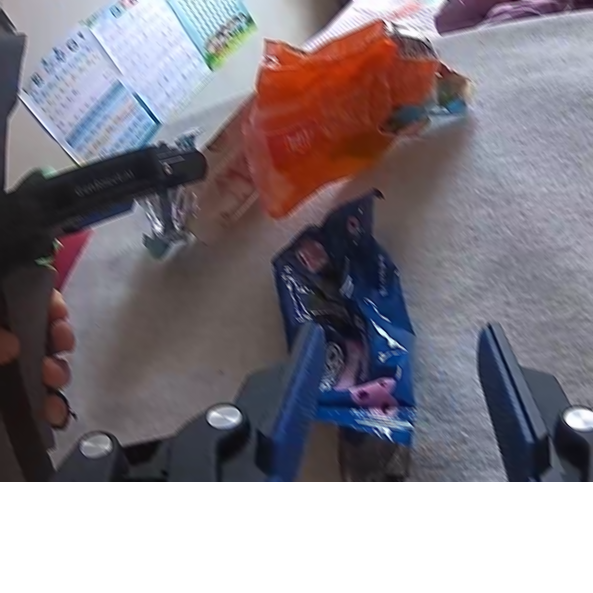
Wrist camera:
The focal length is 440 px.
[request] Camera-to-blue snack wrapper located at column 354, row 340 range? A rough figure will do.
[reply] 152 millimetres
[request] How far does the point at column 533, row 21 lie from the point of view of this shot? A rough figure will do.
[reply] 252 millimetres
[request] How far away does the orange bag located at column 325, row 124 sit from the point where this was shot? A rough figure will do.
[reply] 218 millimetres
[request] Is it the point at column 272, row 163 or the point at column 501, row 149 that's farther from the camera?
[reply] the point at column 272, row 163
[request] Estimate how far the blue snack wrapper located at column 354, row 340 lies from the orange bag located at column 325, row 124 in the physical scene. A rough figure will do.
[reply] 115 millimetres
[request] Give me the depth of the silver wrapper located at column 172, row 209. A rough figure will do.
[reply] 253 millimetres
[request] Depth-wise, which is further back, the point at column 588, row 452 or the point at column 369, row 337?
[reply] the point at column 369, row 337
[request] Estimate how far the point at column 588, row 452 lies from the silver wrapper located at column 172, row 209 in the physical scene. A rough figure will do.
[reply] 237 millimetres
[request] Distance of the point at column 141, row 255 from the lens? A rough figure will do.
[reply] 309 millimetres
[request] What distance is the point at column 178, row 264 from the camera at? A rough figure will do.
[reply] 276 millimetres
